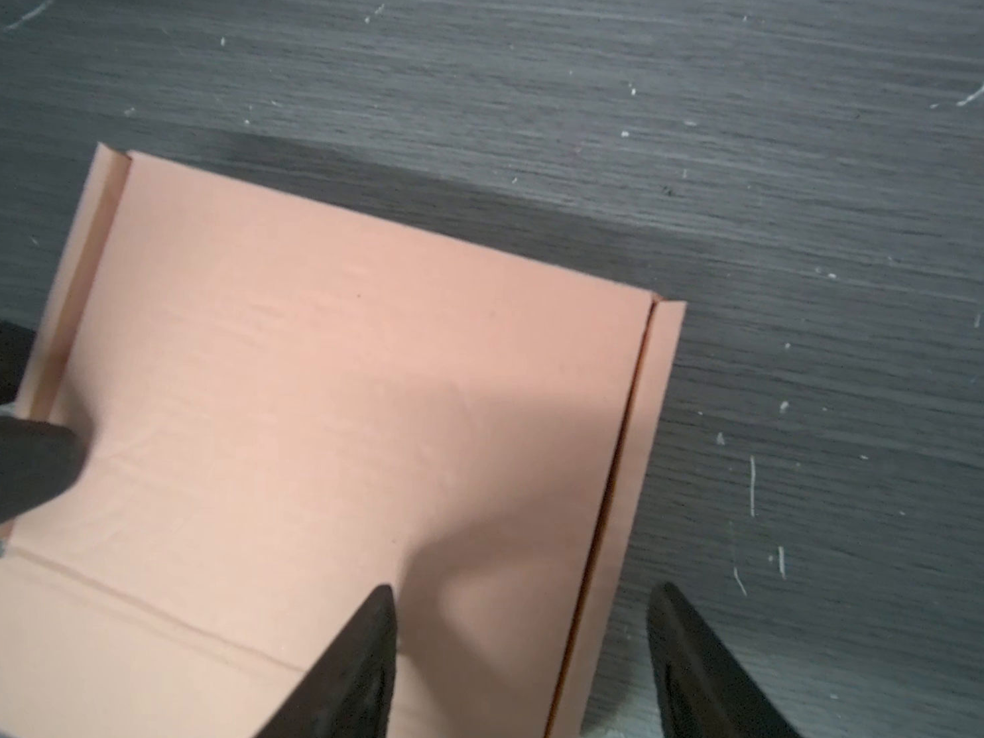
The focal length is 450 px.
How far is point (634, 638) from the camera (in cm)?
13.5
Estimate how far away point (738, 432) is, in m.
0.138
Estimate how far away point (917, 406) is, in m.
0.134
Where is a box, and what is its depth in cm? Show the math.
Position in the image: (362, 402)
Edge pixels: (90, 450), (613, 592)
Size in pixels = √((613 − 90)² + (592 − 450)²) = 542 px
Actual size ≈ 13.0 cm
Depth = focal length × actual size / size in pixels = 450 × 13.0 / 542 = 10.8 cm
